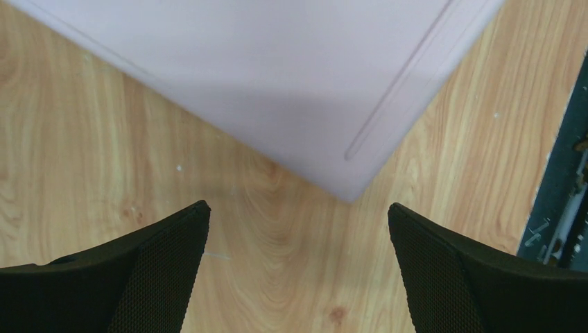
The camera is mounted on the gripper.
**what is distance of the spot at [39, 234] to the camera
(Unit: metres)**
It's 0.231 m away.

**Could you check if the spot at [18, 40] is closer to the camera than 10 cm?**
No.

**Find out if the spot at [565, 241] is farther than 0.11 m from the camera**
Yes.

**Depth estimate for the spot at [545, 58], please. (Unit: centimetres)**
I'd estimate 16.7 cm.

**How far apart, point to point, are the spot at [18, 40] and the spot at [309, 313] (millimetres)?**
They're about 273 mm apart.

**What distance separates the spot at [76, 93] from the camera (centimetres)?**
Maybe 19.5 cm.

